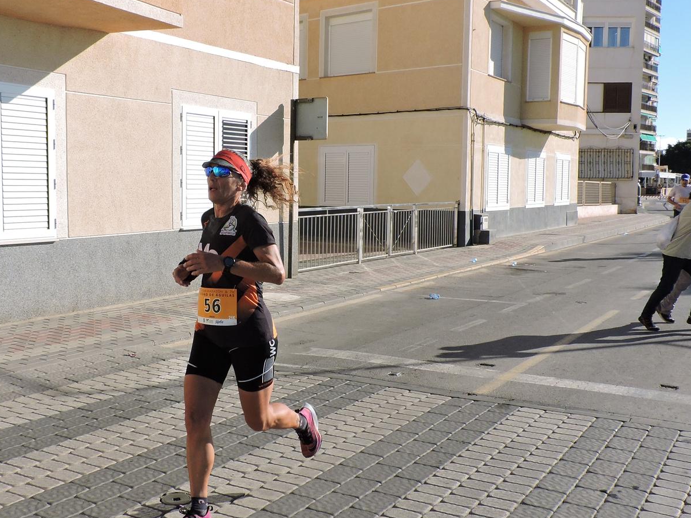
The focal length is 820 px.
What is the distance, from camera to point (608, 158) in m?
52.2

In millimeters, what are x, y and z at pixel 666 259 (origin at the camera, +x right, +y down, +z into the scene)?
(3726, 7, 9829)

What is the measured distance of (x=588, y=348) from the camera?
29.3 feet

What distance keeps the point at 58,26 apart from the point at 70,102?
36.8 inches

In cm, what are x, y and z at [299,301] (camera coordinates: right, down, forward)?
(-66, 61, 1162)

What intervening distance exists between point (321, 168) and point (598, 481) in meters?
20.2

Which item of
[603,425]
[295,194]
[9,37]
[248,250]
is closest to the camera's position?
[248,250]

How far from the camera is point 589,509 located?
4.51 meters

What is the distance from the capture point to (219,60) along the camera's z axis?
1281 centimetres

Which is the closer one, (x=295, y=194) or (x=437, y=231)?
(x=295, y=194)

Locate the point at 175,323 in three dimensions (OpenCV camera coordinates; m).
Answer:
(-2.07, 0.78, 9.85)

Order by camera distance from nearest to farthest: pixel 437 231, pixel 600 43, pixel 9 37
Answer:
pixel 9 37
pixel 437 231
pixel 600 43

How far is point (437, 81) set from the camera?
881 inches

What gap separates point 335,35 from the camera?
24195 millimetres

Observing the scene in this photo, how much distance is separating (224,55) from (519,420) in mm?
8668

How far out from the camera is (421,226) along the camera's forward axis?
65.0ft

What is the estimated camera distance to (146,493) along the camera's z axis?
4.46 metres

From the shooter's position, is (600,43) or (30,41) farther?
(600,43)

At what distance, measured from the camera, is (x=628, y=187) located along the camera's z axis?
143 ft

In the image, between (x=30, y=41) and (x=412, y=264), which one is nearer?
(x=30, y=41)

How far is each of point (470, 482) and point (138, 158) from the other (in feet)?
25.9

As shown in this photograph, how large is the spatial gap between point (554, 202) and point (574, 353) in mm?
21827

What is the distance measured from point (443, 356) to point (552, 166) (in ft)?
72.5
